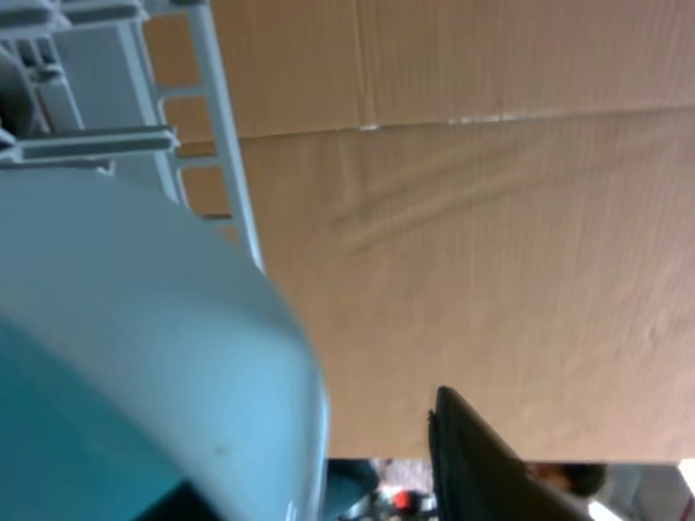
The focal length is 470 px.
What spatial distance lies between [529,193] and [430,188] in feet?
0.25

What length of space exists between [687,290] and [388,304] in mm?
252

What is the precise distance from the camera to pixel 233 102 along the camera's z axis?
13.82 inches

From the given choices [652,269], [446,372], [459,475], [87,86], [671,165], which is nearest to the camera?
[459,475]

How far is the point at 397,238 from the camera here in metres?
0.40

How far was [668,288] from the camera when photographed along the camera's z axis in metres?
0.39

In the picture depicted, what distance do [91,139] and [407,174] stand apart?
0.729 ft

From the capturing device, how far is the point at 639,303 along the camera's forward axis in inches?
15.86

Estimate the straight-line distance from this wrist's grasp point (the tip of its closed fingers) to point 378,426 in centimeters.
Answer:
46.6

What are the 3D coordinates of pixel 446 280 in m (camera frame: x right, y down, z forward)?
(0.087, 0.017, 0.414)

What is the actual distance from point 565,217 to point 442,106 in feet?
0.44

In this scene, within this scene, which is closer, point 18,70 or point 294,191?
point 18,70

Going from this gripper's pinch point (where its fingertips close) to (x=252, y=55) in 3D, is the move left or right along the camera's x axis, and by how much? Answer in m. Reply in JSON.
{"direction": "left", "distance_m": 0.067}

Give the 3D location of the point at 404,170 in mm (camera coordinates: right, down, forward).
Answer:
(45, -70, 365)

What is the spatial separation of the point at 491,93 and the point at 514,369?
27.0 cm

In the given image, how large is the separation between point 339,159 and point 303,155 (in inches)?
1.13

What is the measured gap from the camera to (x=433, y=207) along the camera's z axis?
379mm

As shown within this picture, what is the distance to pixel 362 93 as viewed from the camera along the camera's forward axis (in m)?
0.34

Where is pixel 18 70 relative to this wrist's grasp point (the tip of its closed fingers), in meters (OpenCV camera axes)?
(-0.161, -0.128, 0.133)

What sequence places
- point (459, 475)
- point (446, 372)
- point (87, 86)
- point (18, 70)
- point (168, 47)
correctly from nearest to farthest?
point (459, 475) < point (18, 70) < point (87, 86) < point (168, 47) < point (446, 372)

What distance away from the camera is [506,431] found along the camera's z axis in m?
0.51

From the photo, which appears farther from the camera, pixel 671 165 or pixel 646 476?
pixel 646 476

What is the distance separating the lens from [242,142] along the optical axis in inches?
14.56

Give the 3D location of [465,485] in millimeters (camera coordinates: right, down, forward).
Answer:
(17, 33, 69)

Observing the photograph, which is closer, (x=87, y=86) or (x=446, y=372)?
(x=87, y=86)

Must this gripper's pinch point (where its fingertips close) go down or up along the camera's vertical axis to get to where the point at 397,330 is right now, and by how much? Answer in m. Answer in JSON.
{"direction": "down", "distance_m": 0.033}

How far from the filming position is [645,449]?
1.649 feet
